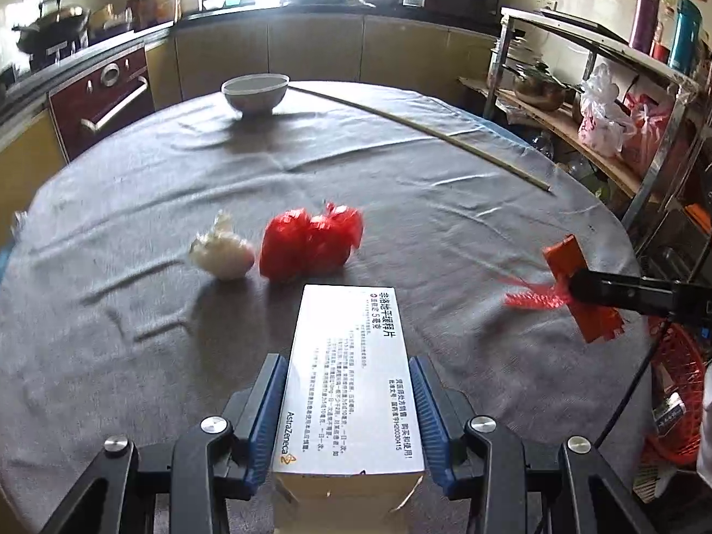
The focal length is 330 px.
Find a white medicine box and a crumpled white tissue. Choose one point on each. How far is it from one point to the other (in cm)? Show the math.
White medicine box: pixel (350, 376), depth ≈ 11.4 cm
Crumpled white tissue: pixel (222, 253), depth ≈ 24.1 cm
Difference in the image plane ≈ 10.8 cm
Depth difference = 24.1 - 11.4 = 12.7 cm
Distance = √(difference in the image plane² + depth difference²) = √(10.8² + 12.7²) = 16.7 cm
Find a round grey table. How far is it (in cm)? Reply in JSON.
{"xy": [126, 283], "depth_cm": 25.6}
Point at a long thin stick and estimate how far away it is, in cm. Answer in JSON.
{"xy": [421, 132], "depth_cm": 49.4}
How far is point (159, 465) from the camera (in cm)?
6.4
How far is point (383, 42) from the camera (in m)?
1.255
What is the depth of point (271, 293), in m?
0.259
